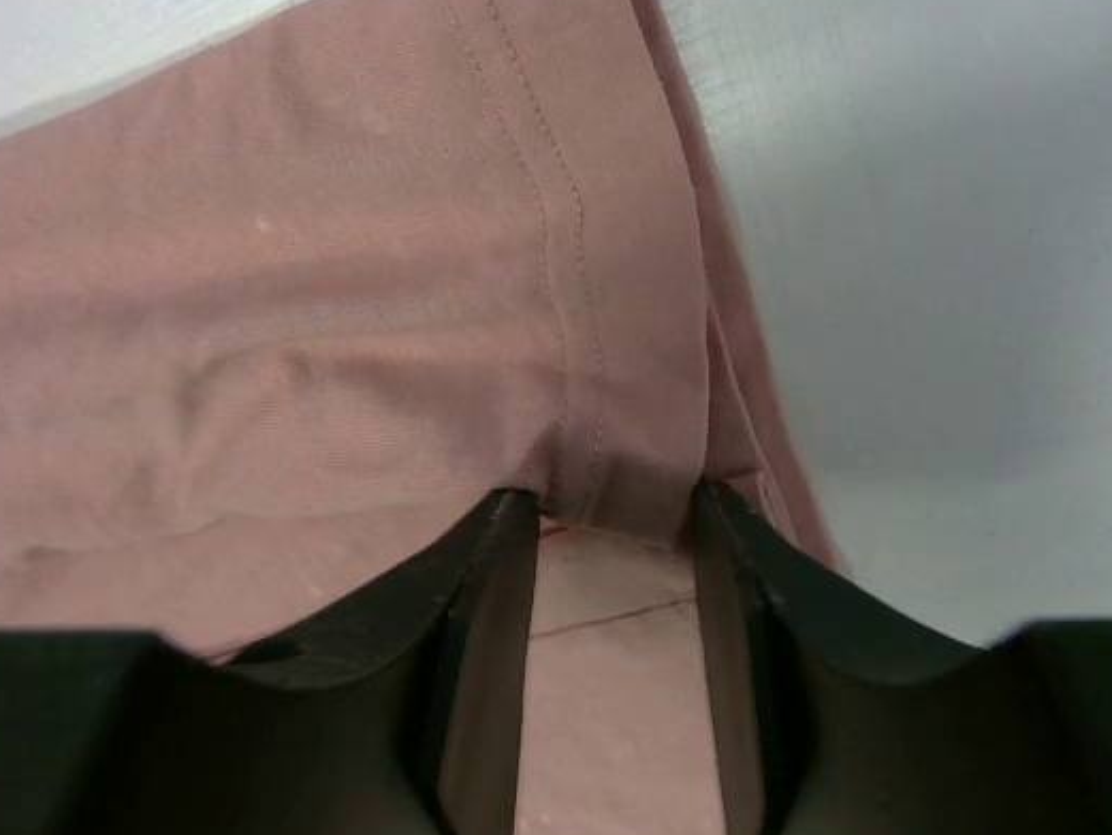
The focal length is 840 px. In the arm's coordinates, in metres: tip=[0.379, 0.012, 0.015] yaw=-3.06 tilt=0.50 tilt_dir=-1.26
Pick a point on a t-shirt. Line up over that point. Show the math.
T-shirt: pixel (257, 300)
Going straight down, the gripper lands at: (613, 490)
Error right in the picture ≈ -0.065 m
Error up in the picture ≈ 0.032 m
Picture right, in the arm's axes = (cos(yaw), sin(yaw)) = (cos(-3.06), sin(-3.06)) = (-0.997, -0.082)
Picture up, in the arm's axes = (-sin(yaw), cos(yaw)) = (0.082, -0.997)
Move = error right × picture right + error up × picture up = -0.065 × (-0.997, -0.082) + 0.032 × (0.082, -0.997) = (0.067, -0.027) m
Target = tip + move = (0.379, 0.012) + (0.067, -0.027) = (0.446, -0.015) m
Length of the move = √(0.067² + (-0.027)²) = 0.072 m
Already lined up (within 0.02 m)? 0.072 ≥ 0.02, so no
